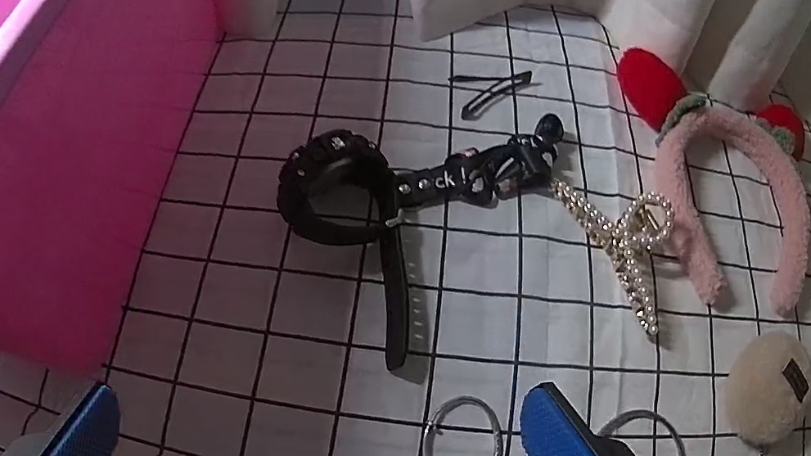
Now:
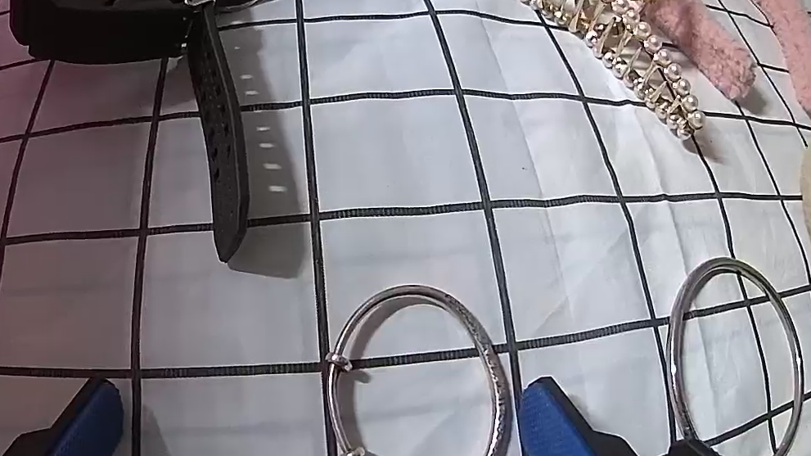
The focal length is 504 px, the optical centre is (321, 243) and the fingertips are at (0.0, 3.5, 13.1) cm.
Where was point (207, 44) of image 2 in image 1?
[394, 244]
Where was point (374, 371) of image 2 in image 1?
[445, 431]
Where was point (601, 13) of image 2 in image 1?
[619, 249]
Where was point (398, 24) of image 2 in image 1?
[499, 240]
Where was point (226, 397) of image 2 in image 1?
[378, 429]
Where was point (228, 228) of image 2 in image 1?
[396, 356]
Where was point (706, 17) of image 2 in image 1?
[703, 241]
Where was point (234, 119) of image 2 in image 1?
[404, 295]
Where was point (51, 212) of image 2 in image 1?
[296, 321]
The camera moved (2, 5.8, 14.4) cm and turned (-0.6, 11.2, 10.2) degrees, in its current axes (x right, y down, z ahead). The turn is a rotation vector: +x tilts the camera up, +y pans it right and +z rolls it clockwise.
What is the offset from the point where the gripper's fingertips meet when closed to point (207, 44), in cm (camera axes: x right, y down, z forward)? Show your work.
In image 1: (394, 244)
Lens distortion: too large to triangulate
Estimated depth ≈ 13.8 cm
Right of the camera ≈ -3.4 cm
Down from the camera ≈ -5.9 cm
Offset = (right, down, depth) − fingertips = (-3.4, -5.9, 13.8) − (0.0, 3.5, 13.1) = (-3.4, -9.4, 0.7) cm
Would the fingertips close on that exact spot? no
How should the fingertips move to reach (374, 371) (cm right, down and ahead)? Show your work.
In image 1: (445, 431)
Lens distortion: too large to triangulate
Estimated depth ≈ 11.7 cm
Right of the camera = (x − centre x) × depth / focal length = (374 − 321) × 11.7 / 504 = 1.2 cm
Down from the camera = (y − centre y) × depth / focal length = (371 − 243) × 11.7 / 504 = 3.0 cm
Offset = (right, down, depth) − fingertips = (1.2, 3.0, 11.7) − (0.0, 3.5, 13.1) = (1.2, -0.5, -1.4) cm
Would the fingertips close on that exact spot? yes
